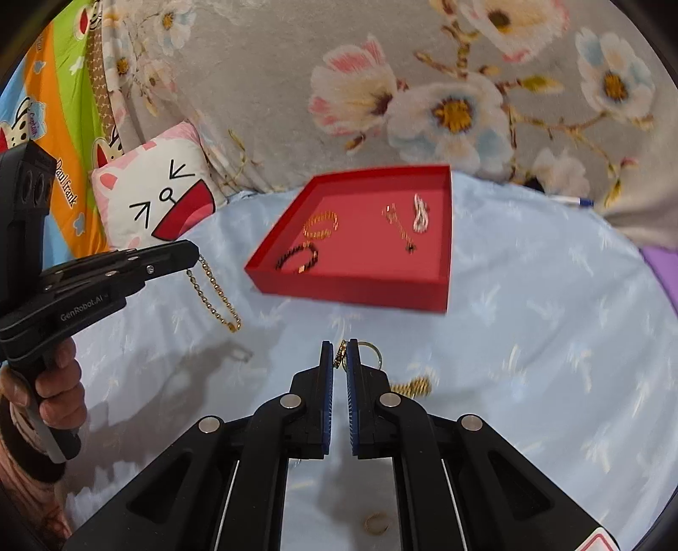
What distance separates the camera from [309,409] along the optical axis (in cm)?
7.2

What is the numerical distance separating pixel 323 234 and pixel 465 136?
0.30 m

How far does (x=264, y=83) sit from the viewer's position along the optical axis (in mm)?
390

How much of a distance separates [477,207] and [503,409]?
0.975 ft

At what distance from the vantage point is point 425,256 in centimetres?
31.1

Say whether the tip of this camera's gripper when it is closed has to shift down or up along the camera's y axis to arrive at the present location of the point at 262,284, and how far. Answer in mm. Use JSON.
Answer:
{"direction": "up", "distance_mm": 37}

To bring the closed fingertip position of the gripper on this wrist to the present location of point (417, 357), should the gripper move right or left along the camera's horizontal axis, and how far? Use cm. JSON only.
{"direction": "right", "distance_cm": 7.1}

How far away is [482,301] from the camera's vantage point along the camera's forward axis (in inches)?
10.10

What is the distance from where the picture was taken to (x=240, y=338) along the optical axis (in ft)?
0.96

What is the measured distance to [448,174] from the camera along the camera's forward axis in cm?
34.7

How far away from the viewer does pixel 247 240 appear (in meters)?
0.46

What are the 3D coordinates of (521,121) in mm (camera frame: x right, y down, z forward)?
(292, -264, 284)

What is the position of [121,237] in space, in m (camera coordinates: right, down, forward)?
(-0.547, -0.120, 0.477)

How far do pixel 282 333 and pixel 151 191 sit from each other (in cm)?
53.4

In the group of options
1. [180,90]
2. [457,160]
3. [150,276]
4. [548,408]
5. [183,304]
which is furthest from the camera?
[180,90]

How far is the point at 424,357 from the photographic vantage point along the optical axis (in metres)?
0.23

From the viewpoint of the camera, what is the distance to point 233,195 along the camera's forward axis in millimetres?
671

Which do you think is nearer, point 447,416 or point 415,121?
point 447,416

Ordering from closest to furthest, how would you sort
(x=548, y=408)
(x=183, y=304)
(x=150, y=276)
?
1. (x=150, y=276)
2. (x=548, y=408)
3. (x=183, y=304)

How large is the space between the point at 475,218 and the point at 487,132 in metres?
0.17

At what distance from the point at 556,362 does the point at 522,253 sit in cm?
15.1

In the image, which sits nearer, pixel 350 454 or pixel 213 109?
pixel 350 454

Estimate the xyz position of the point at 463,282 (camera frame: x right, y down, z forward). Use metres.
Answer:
(0.142, -0.003, 0.281)

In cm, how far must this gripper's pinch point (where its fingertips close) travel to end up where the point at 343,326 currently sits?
15.0

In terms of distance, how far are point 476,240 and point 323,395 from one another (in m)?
0.32

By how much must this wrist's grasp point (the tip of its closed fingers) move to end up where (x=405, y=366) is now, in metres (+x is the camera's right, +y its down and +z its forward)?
(0.058, 0.038, 0.098)

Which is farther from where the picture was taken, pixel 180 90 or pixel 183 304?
pixel 180 90
